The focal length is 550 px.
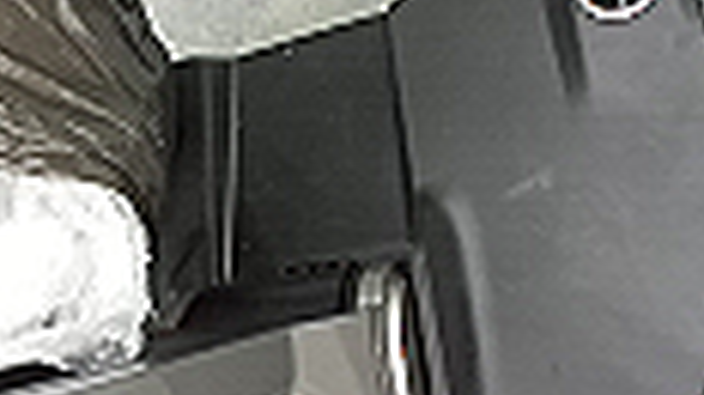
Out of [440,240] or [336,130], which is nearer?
[440,240]

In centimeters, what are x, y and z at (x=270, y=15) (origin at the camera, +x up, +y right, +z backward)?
(27.3, -12.3, -80.7)

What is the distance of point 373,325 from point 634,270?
0.672ft

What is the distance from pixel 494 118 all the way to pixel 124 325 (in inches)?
12.53

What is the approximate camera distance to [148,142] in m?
0.35

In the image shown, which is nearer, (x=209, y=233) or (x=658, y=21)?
(x=658, y=21)

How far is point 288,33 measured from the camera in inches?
31.27

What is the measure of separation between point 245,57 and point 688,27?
41.1 centimetres

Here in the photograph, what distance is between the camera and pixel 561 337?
1.383 feet

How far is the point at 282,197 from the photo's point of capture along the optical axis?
0.55 metres

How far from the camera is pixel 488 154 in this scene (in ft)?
1.49

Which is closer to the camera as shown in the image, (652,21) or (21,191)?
(21,191)

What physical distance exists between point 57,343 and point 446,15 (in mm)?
378

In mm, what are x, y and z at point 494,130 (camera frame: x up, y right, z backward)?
(56, 118, -455)

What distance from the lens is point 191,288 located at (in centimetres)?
52.4

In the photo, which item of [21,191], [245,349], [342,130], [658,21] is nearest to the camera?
[245,349]

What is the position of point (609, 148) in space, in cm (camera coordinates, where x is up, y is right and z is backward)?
(3.8, 19.9, -42.7)

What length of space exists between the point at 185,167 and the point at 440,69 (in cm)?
26.1

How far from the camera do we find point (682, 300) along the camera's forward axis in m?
0.40

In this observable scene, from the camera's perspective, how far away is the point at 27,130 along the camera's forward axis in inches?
11.46

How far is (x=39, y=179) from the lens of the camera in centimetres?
29.6

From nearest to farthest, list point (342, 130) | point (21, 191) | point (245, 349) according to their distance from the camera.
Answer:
point (245, 349) < point (21, 191) < point (342, 130)

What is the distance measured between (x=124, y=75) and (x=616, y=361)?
0.40 metres
